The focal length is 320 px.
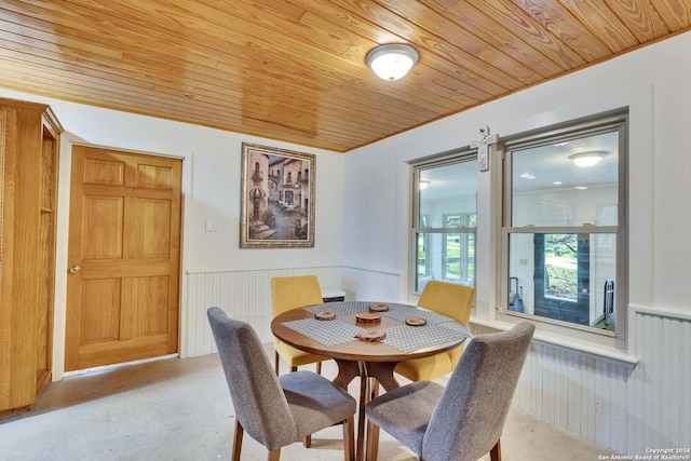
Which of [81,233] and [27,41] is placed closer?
[27,41]

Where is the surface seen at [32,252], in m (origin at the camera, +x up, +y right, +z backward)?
(-0.14, -2.03, -2.11)

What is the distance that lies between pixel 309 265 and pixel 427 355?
8.38ft

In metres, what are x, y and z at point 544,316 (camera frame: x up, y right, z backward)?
(-0.59, 1.37, -2.23)

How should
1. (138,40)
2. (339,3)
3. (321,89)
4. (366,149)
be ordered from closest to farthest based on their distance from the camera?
(339,3) < (138,40) < (321,89) < (366,149)

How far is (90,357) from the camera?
2773 mm

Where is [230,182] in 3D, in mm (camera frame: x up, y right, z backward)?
(485, -1173, -3314)

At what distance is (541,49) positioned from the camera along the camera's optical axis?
1.79 metres

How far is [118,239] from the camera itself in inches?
113

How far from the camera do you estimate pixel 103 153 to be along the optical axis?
2.80 m

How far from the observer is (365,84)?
2248 millimetres

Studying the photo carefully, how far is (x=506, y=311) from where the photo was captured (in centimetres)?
243

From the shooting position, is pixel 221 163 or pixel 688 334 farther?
pixel 221 163

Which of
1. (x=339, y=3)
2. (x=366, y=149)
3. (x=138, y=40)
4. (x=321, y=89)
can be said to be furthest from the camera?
(x=366, y=149)

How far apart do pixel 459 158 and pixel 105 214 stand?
3.11 m

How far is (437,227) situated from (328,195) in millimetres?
1492

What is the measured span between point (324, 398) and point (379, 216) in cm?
226

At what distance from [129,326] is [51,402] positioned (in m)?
0.74

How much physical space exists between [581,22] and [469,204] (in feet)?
4.66

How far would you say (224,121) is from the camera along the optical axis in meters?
3.07

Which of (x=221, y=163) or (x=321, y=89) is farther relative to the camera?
(x=221, y=163)

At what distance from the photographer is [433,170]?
10.2ft

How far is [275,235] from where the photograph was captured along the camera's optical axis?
360cm
